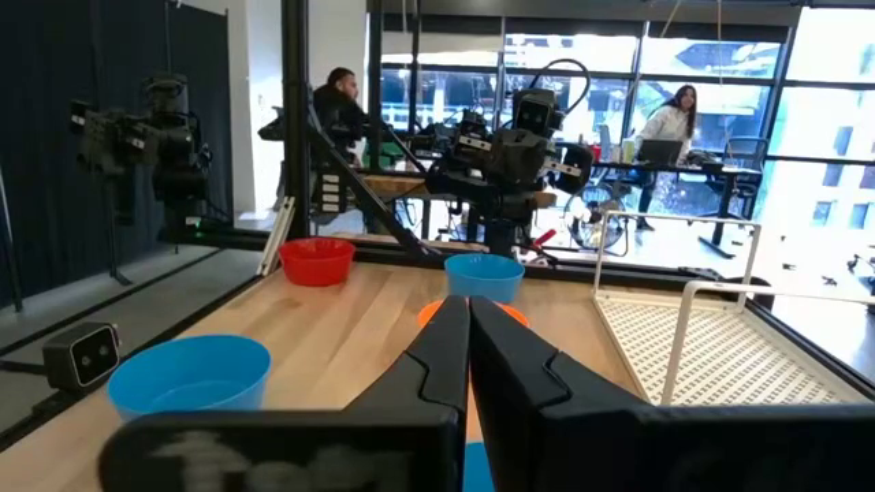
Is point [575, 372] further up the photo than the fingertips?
No.
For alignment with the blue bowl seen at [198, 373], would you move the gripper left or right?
Left.
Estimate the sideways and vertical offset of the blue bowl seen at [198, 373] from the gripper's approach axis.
Left: 227 mm / down: 199 mm.
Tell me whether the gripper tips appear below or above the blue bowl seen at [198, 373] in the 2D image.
Above.
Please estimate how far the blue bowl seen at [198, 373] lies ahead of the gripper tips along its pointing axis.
242 mm.
